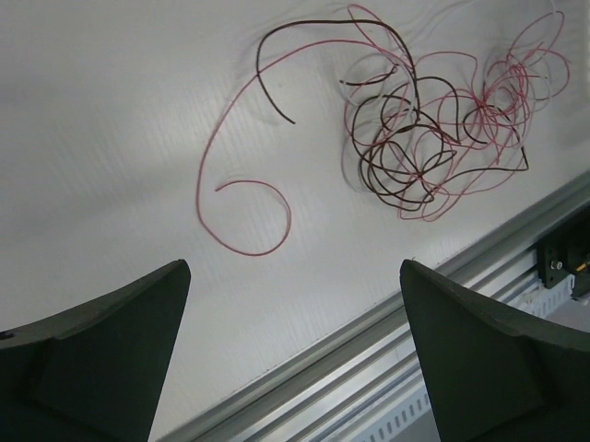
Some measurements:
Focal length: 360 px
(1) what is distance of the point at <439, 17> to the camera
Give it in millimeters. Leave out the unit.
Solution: 296
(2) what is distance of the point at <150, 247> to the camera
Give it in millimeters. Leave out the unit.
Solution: 244
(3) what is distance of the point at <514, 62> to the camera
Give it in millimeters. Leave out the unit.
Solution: 343
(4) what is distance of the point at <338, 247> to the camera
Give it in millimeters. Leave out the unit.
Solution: 308
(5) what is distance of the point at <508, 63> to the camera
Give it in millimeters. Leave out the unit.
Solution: 340
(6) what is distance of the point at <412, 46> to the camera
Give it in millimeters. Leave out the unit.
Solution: 292
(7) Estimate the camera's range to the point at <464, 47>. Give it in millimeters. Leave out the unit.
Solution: 314
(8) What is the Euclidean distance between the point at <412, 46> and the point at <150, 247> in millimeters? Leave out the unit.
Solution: 260
